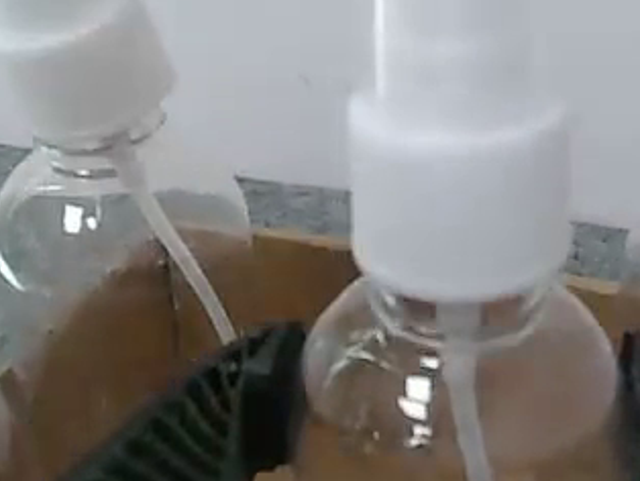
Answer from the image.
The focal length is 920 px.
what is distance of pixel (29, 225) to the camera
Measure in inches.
The camera is 6.1 inches from pixel (29, 225).
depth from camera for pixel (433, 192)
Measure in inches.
It's roughly 3.4 inches from the lens.
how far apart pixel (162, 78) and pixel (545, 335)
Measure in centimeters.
About 7.7 centimeters apart.
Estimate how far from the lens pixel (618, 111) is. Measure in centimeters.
I'd say 29.2 centimeters.
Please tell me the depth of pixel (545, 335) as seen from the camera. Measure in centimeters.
I'd say 10.1 centimeters.
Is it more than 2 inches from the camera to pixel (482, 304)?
yep
